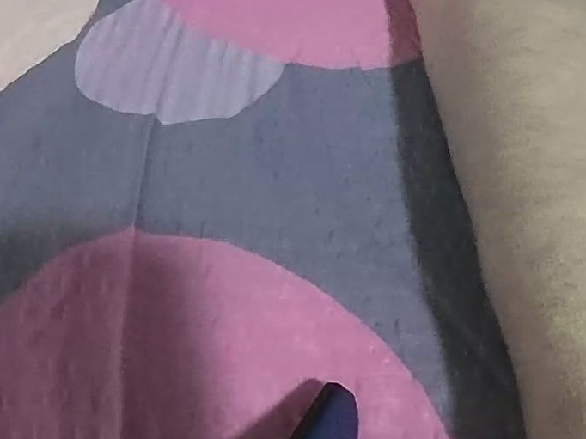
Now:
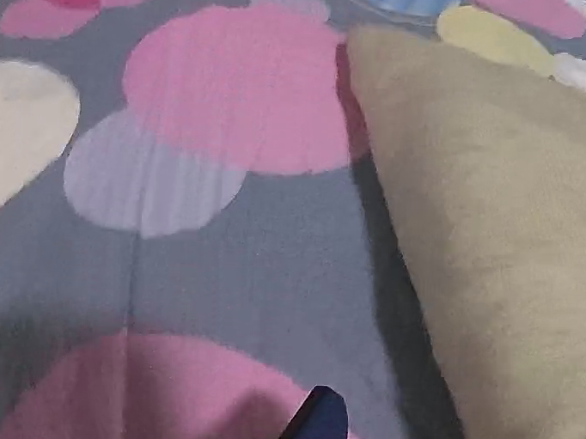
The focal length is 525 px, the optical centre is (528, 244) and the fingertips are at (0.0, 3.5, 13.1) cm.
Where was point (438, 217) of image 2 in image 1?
[492, 126]
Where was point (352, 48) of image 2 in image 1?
out of view
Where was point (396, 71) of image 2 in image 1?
out of view
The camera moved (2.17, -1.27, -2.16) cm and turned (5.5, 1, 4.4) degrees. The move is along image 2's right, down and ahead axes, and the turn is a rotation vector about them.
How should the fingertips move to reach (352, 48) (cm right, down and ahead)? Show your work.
Match in image 1: out of view, so can't triangulate
Depth by eye: about 26.5 cm
Right of the camera: about -9.8 cm
Down from the camera: about -10.9 cm
Offset = (right, down, depth) - fingertips = (-9.8, -10.9, 26.5) - (0.0, 3.5, 13.1) = (-9.8, -14.4, 13.4) cm
Would the fingertips close on that exact spot? no
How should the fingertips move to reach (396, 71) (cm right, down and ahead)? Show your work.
Match in image 1: out of view, so can't triangulate
Depth by eye: about 24.3 cm
Right of the camera: about -6.5 cm
Down from the camera: about -8.5 cm
Offset = (right, down, depth) - fingertips = (-6.5, -8.5, 24.3) - (0.0, 3.5, 13.1) = (-6.5, -12.0, 11.2) cm
Would the fingertips close on that exact spot? no
